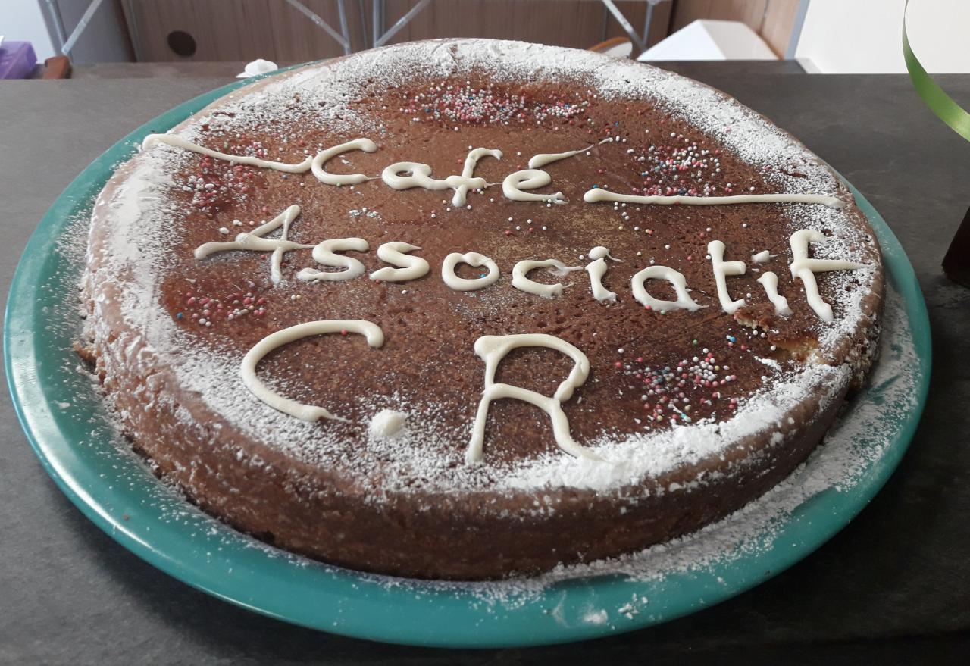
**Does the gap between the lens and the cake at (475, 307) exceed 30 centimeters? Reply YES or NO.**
YES

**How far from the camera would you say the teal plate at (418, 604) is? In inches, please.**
roughly 14 inches

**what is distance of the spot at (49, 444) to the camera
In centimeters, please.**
roughly 38 centimeters

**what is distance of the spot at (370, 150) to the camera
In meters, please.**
roughly 0.49 meters

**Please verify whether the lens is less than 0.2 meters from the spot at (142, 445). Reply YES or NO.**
NO

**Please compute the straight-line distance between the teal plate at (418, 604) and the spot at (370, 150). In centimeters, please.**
roughly 22 centimeters

